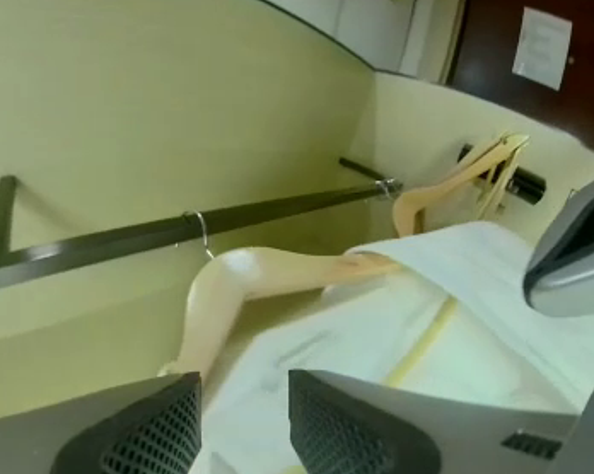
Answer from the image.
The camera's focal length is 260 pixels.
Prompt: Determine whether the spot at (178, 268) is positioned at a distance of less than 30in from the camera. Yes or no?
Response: yes

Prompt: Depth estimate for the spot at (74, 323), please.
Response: 13.6in or so.

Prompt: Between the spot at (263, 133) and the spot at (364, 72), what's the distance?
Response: Around 15.0in.

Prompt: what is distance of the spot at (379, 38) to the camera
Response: Roughly 34.6in from the viewpoint.

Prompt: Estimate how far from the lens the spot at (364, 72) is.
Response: 25.5in from the camera.

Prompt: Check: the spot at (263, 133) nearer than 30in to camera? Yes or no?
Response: yes

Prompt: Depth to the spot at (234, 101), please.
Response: Estimated at 16.3in.

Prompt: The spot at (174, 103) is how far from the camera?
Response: About 13.2in.

